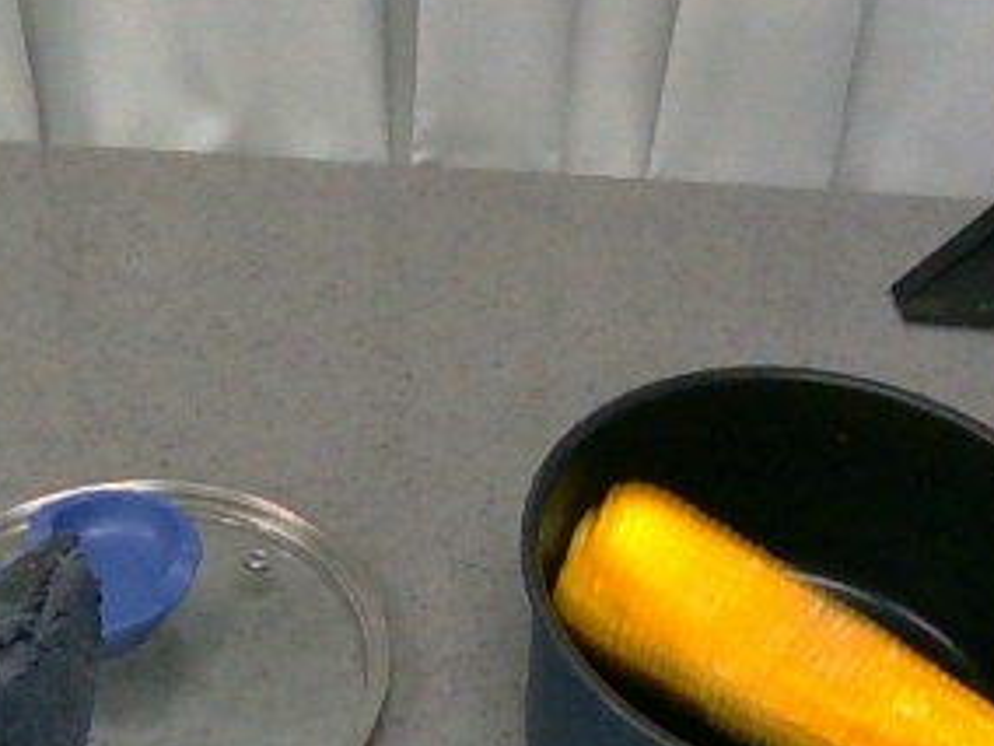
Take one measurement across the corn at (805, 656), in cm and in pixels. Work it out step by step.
Actual span ≈ 4.7 cm
Edge pixels: (753, 743), (838, 603)
Span in the image = sqrt((838 - 753)^2 + (743 - 603)^2) = 164 px
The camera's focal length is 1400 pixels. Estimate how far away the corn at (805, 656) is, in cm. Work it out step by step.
Depth = focal length * actual span / span in the image = 1400 * 4.7 / 164 = 40.1 cm
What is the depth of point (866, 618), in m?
0.465
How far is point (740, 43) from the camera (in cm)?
68.7
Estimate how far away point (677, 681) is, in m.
0.384
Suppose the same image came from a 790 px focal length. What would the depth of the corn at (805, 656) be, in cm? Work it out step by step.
Depth = focal length * actual span / span in the image = 790 * 4.7 / 164 = 22.6 cm
